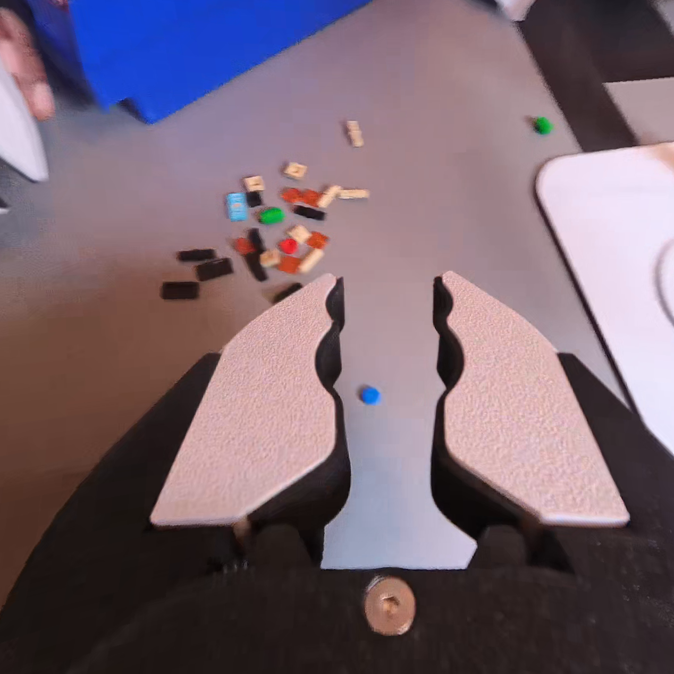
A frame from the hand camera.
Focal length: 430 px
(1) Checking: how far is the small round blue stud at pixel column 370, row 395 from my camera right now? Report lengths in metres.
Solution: 0.198 m.
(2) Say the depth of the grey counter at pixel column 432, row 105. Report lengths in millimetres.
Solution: 262 mm.
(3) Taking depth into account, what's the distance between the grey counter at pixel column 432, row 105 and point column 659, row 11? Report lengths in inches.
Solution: 9.4 in.
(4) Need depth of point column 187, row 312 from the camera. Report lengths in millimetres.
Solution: 215 mm.
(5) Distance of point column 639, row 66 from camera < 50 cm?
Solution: Yes.
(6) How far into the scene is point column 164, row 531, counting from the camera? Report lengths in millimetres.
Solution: 67 mm.
